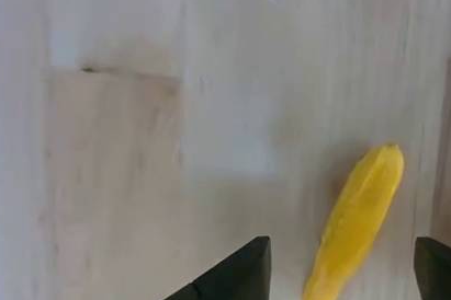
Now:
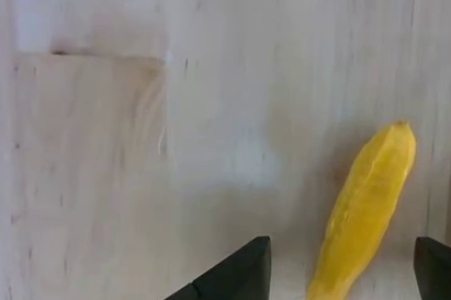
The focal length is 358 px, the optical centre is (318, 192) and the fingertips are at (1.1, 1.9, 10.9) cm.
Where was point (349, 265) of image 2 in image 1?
[342, 267]
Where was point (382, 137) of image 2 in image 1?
[374, 156]
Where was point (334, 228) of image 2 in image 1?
[329, 233]
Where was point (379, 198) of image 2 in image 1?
[370, 209]
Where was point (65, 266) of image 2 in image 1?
[87, 261]
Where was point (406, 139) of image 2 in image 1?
[395, 158]
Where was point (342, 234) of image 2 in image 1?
[337, 239]
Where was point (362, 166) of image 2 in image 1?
[356, 181]
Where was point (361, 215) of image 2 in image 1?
[354, 223]
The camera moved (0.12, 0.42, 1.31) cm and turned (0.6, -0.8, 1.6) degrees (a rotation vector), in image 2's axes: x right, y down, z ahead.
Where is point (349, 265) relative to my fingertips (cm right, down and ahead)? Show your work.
In image 1: (342, 267)
Lens distortion: small
With the camera's turn undone = (342, 267) rotated by (-0.6, 0.8, -1.6) degrees = (349, 270)
Shift in y = 270 - 265 = 5 px, too small to triangulate
Estimated depth: about 10.4 cm
Right of the camera = (x - centre x) * depth / focal length = (349 - 318) * 10.4 / 358 = 0.9 cm
Down from the camera = (y - centre y) * depth / focal length = (265 - 192) * 10.4 / 358 = 2.1 cm
Offset = (right, down, depth) - fingertips = (0.9, 2.1, 10.4) - (1.1, 1.9, 10.9) = (-0.2, 0.2, -0.5) cm
If I closed now, would that point be between the fingertips? yes
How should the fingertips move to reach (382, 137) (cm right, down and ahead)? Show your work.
In image 1: (374, 156)
Lens distortion: small
With the camera's turn undone = (374, 156) rotated by (-0.6, 0.8, -1.6) degrees = (378, 158)
Shift in y = 158 - 137 = 21 px
Pixels from centre = 158 - 192 = -34 px
Depth = (focal length * move down - pixels from centre * move ahead) / shift = (358 * 0.42 - (-34) * 1.31) / 21 = (150.36 - (-44.54)) / 21 = 194.9 / 21 = 9.3 cm
Right of the camera = (x - centre x) * depth / focal length = (382 - 318) * 9.3 / 358 = 1.7 cm
Down from the camera = (y - centre y) * depth / focal length = (137 - 192) * 9.3 / 358 = -1.4 cm
Offset = (right, down, depth) - fingertips = (1.7, -1.4, 9.3) - (1.1, 1.9, 10.9) = (0.6, -3.3, -1.6) cm
If I closed now, would that point be between the fingertips? no
